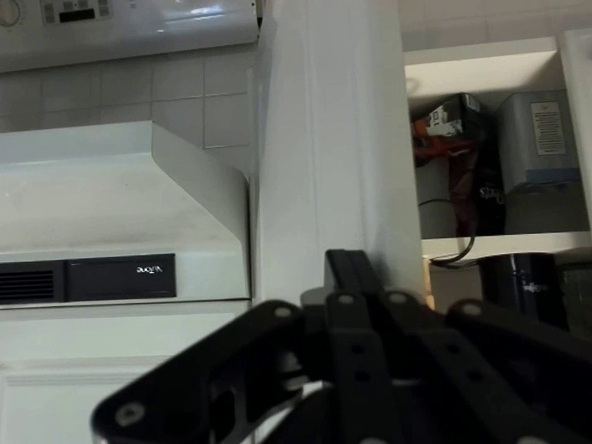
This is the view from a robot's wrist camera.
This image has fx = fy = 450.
- range to the shelf at pixel x=523, y=245: 56.6 cm
- closest to lens, the spot at pixel x=81, y=296 or the spot at pixel x=393, y=201: the spot at pixel x=393, y=201
- far object the spot at pixel x=45, y=155 vs the spot at pixel x=285, y=309: the spot at pixel x=45, y=155
- the spot at pixel x=109, y=216 distance to camera: 44.8 cm
